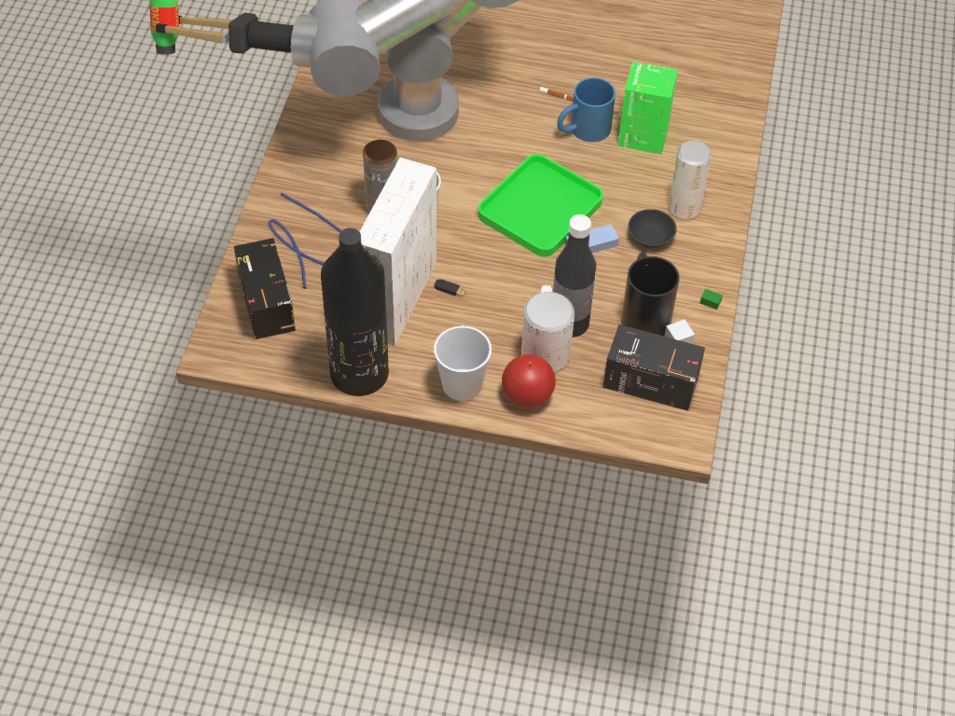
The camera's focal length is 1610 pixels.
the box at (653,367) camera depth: 2.33 m
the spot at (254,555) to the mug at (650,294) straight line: 1.00 m
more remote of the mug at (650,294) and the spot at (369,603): the spot at (369,603)
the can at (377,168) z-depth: 2.49 m
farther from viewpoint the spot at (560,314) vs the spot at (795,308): the spot at (795,308)
